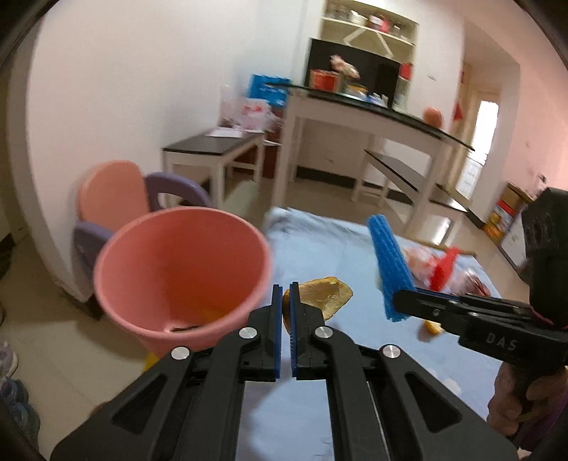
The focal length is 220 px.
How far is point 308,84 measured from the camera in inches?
52.12

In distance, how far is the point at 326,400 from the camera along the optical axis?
0.512ft

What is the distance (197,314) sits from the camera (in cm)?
38.7

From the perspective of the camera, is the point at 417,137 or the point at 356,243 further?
the point at 417,137

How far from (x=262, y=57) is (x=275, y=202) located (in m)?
1.475

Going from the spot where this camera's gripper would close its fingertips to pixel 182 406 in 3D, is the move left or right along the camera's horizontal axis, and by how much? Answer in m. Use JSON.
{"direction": "left", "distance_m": 0.032}

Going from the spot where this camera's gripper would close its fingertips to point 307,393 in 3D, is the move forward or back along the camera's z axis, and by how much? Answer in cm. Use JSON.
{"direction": "forward", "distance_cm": 2.9}

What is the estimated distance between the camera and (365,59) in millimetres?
1137

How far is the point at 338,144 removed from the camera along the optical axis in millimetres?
1786

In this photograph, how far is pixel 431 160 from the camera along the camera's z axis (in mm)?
703

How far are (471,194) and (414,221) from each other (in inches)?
99.09

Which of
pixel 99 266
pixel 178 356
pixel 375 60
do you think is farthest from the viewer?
pixel 375 60

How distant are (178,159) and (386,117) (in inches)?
34.50

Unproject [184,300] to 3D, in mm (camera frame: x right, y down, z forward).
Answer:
(-195, 130, 378)

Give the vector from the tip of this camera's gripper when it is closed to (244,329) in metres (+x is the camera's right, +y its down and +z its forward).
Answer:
(-0.016, 0.004, -0.049)

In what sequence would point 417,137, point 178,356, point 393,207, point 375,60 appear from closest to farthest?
point 178,356 < point 417,137 < point 375,60 < point 393,207

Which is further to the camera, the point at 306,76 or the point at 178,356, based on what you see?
the point at 306,76

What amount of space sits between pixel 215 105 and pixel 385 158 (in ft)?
4.094

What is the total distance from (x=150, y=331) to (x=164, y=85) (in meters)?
0.973

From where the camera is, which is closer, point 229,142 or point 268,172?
point 229,142

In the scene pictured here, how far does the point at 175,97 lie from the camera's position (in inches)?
30.83

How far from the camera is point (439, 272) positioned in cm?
28.0

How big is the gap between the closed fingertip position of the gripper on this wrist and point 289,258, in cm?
17.3

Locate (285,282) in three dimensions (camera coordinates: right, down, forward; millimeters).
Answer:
(0, 59, 264)

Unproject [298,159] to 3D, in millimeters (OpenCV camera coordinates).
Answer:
(121, -665, 1888)

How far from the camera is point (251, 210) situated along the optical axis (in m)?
1.383

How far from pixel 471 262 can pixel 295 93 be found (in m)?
0.676
